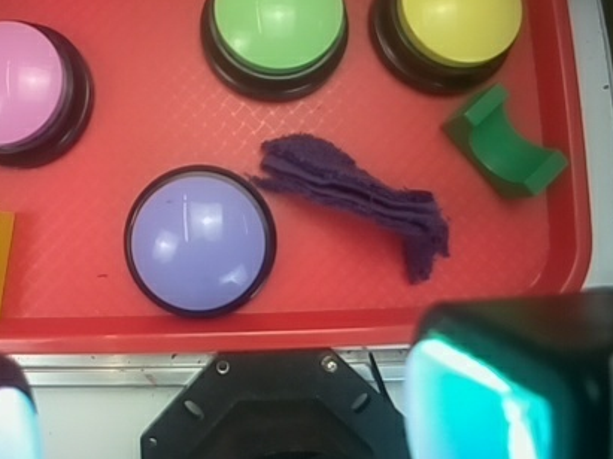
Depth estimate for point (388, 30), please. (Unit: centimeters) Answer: 29.2 centimeters
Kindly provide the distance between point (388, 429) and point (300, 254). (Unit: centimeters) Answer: 10.9 centimeters
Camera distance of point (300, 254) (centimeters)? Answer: 29.7 centimeters
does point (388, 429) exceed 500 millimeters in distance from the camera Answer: No
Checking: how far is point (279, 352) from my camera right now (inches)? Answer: 11.1 inches
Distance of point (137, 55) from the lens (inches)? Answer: 11.2 inches
